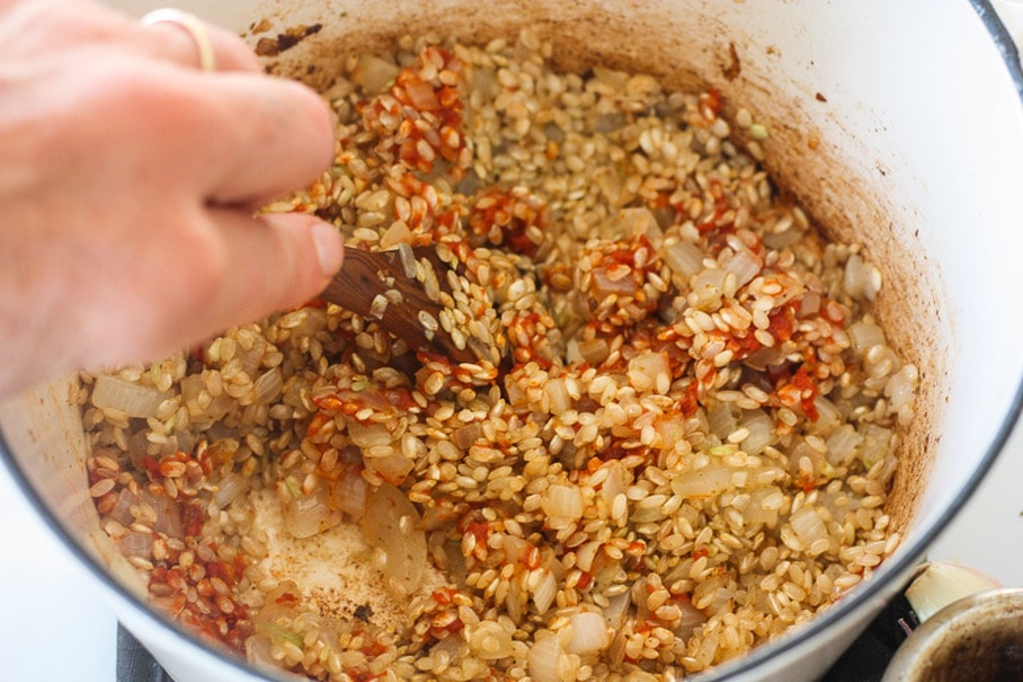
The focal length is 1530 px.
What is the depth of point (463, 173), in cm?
51.2
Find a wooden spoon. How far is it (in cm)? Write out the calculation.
Location: (392, 311)
Edge pixels: (345, 261), (479, 358)
Apparent span = √((479 − 345)² + (358 − 261)²) = 165 px
True span ≈ 4.8 cm
Distance from the camera = focal length × true span / apparent span = 1530 × 4.8 / 165 = 44.5 cm
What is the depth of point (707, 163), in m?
0.53
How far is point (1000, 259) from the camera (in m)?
0.41
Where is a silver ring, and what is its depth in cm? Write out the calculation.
Location: (190, 29)
Edge pixels: (154, 9), (215, 57)
Apparent span = √((215 − 154)² + (57 − 9)²) = 78 px
True span ≈ 1.6 cm
Distance from the camera = focal length × true span / apparent span = 1530 × 1.6 / 78 = 31.4 cm
